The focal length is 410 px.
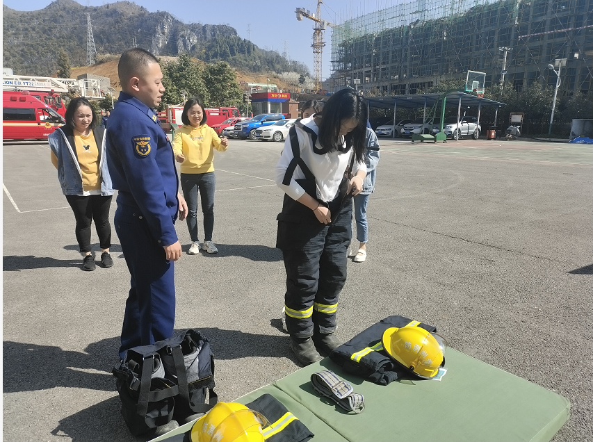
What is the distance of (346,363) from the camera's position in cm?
274

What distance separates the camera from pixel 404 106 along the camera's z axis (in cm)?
3819

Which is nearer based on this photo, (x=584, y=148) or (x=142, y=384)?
(x=142, y=384)

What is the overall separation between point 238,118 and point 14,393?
1367 inches

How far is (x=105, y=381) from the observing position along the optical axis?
2.81 meters

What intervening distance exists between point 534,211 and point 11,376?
818 centimetres

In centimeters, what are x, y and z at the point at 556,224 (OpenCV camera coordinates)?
(434, 6, 678)

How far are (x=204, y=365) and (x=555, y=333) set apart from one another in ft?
9.61

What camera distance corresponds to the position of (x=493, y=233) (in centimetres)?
625

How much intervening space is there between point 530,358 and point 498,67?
60.1 meters

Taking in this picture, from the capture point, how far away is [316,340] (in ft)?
10.6

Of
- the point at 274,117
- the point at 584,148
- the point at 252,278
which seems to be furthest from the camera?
the point at 274,117

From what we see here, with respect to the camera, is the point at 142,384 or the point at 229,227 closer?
the point at 142,384

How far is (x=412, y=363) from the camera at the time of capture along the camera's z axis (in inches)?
104

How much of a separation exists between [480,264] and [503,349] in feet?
6.42

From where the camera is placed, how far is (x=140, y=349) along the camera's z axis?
2391 millimetres

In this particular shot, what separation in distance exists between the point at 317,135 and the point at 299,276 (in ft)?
3.32

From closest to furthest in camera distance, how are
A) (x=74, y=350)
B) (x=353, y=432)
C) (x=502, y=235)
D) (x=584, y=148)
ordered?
(x=353, y=432) < (x=74, y=350) < (x=502, y=235) < (x=584, y=148)

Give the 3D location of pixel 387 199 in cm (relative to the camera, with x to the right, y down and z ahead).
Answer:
(201, -48, 898)

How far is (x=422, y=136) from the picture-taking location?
2739 cm

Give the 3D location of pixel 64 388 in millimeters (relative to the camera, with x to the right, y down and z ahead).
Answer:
(-1562, 1124, 2732)

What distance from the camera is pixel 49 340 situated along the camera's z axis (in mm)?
3324

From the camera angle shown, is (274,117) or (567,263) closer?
(567,263)
